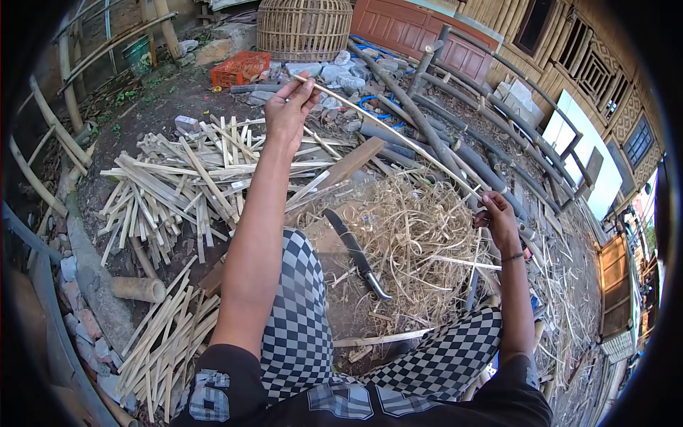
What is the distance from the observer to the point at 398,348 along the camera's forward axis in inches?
24.43

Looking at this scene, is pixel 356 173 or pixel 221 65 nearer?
pixel 356 173

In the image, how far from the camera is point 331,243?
2.493 feet

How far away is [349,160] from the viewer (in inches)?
36.85

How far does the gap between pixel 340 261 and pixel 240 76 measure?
4.157ft

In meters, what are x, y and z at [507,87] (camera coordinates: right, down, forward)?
(2.165, -1.571, 1.820)

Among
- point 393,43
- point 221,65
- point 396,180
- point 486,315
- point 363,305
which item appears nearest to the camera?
point 486,315

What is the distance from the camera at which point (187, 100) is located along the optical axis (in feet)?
3.336

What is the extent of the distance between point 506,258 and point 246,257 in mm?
493

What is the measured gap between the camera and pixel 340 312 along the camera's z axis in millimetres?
656

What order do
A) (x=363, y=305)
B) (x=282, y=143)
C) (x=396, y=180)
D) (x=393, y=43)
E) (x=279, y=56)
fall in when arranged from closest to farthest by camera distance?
(x=282, y=143), (x=363, y=305), (x=396, y=180), (x=279, y=56), (x=393, y=43)

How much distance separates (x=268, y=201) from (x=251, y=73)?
1.412 metres

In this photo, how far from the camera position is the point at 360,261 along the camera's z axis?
73.5 centimetres

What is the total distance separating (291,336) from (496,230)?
0.463m

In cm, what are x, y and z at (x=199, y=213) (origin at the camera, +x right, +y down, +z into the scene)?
(-47.8, 1.0, 64.1)

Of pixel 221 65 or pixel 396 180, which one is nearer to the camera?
pixel 396 180

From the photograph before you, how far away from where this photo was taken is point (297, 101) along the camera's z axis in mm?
312

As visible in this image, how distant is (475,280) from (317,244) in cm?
69.5

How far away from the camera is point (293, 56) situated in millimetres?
1361

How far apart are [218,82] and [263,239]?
1.548 m

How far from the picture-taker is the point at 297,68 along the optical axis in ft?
4.571

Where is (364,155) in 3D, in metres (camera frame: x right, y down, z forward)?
(0.115, -0.247, 0.961)

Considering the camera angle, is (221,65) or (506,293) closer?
(506,293)
